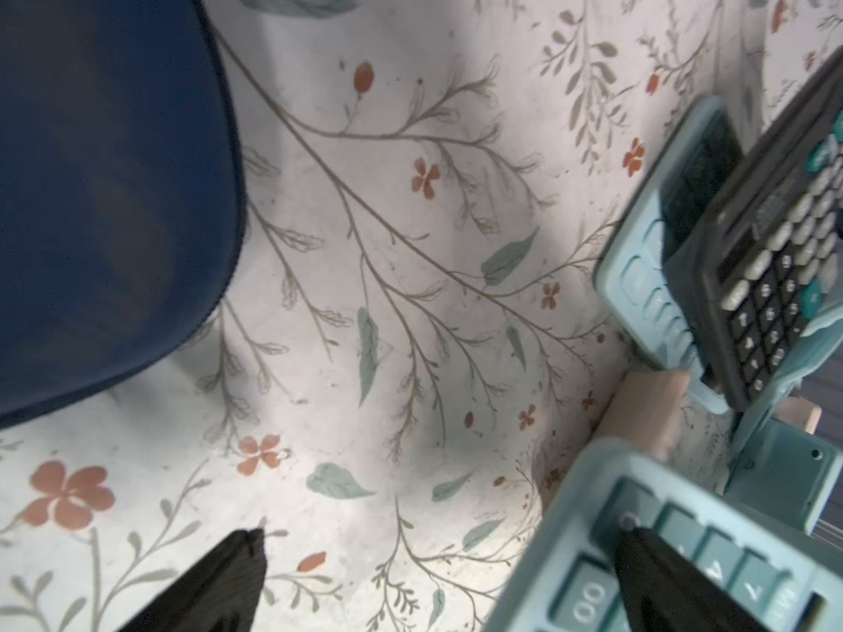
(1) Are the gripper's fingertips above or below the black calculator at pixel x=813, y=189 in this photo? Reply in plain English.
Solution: The gripper's fingertips appear below the black calculator at pixel x=813, y=189 in the photo.
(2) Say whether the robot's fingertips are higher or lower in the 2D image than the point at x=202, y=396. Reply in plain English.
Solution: The robot's fingertips are lower in the 2D image.
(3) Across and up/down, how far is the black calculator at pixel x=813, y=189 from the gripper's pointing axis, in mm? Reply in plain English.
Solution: The sideways and vertical offset from the gripper's axis to the black calculator at pixel x=813, y=189 is 201 mm right and 62 mm up.
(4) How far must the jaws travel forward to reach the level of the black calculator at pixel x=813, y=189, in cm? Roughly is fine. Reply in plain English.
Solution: The forward offset of the black calculator at pixel x=813, y=189 from the gripper's fingertips along the approach axis is 15 cm.
